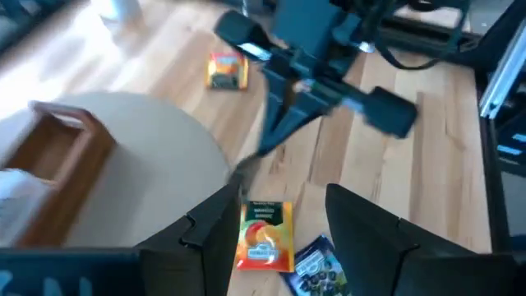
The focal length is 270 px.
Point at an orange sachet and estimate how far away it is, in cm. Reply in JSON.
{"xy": [265, 234], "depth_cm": 29.6}
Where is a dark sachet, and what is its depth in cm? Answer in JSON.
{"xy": [316, 263], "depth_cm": 28.3}
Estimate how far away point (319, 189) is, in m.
0.330
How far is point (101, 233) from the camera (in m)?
0.292
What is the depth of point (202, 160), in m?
0.344
